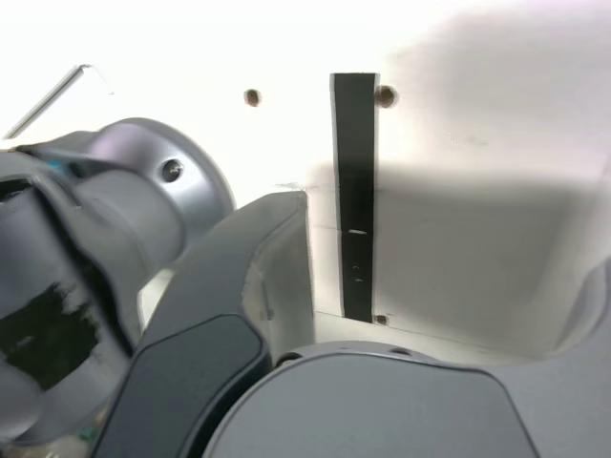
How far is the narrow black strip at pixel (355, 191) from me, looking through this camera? About 0.189 meters
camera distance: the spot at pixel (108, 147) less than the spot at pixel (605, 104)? No
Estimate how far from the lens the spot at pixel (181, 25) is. About 0.173 meters
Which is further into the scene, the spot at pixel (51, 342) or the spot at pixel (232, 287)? The spot at pixel (51, 342)
